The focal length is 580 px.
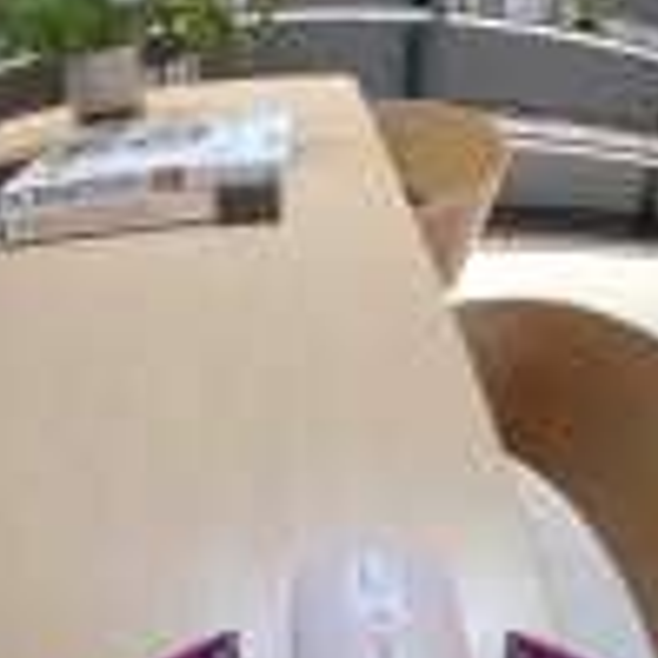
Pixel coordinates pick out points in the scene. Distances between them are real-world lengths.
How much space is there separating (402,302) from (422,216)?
0.25 metres

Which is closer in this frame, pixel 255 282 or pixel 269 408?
pixel 269 408

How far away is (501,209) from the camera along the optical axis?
2.29 meters

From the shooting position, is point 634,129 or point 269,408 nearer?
point 269,408

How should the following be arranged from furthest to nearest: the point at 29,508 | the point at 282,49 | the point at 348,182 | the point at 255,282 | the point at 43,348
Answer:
the point at 282,49 → the point at 348,182 → the point at 255,282 → the point at 43,348 → the point at 29,508

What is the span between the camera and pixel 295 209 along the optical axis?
1.661ft

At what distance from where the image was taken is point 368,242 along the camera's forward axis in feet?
1.50

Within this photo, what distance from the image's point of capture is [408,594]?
0.18 metres

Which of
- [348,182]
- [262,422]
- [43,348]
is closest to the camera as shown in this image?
[262,422]

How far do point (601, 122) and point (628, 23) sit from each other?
1.468ft

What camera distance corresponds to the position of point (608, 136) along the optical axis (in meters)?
1.86

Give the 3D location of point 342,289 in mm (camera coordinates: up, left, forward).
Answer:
(28, -9, 399)

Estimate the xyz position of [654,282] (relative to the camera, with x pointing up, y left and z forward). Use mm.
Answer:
(214, -1213, 1945)

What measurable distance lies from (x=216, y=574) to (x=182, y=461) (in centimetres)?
6.8

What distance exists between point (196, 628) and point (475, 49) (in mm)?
2191

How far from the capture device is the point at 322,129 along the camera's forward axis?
711mm

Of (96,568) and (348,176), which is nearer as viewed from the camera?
(96,568)

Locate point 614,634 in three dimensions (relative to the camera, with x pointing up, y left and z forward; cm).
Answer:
(-56.1, -54.1, 88.9)

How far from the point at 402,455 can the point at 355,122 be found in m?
0.58

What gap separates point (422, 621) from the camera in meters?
0.17

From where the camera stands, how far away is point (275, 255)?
0.44 meters

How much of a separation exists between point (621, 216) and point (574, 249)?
43.8 cm

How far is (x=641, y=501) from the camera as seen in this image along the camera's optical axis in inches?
14.57
